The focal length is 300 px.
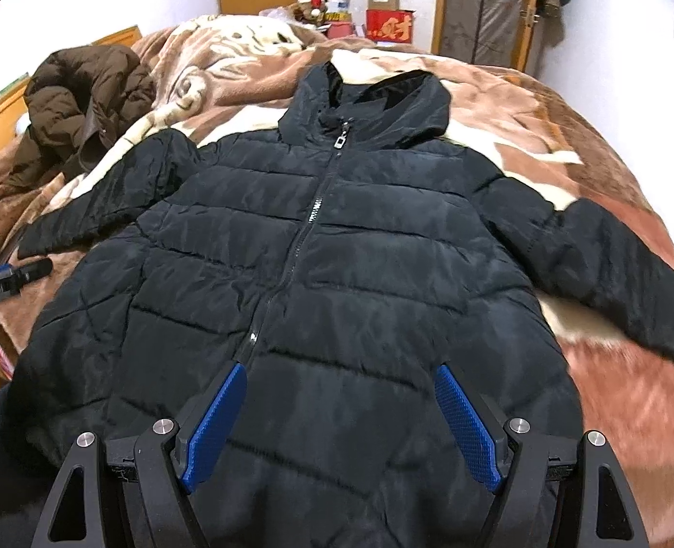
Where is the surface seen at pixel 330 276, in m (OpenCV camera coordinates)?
(-0.006, 0.002, 0.258)

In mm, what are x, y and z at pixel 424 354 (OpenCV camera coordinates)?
(64, 58, 204)

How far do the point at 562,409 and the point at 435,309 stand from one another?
129 mm

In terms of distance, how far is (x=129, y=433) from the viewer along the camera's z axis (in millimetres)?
163

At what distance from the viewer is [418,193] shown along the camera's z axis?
327 millimetres

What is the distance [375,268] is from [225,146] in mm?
317

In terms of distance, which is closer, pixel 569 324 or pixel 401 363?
pixel 401 363

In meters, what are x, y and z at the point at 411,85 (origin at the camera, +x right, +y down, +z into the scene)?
(0.130, -0.334, 0.434)

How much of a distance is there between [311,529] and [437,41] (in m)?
3.070

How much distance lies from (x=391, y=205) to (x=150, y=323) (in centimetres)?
27.1

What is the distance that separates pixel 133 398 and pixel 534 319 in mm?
338

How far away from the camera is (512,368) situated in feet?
0.583

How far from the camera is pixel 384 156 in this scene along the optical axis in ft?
1.195

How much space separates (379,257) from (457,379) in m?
0.181

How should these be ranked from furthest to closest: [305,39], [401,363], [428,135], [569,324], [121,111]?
[305,39], [121,111], [428,135], [569,324], [401,363]

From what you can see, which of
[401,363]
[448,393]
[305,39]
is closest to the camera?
[448,393]

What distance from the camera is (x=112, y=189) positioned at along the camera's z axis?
343 millimetres

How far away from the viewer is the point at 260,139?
417mm

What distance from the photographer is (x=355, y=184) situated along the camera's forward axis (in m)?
0.346

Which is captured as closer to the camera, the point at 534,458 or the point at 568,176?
the point at 534,458

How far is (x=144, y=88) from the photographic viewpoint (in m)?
0.554

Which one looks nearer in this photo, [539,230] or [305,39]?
[539,230]

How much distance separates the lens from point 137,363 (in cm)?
20.3
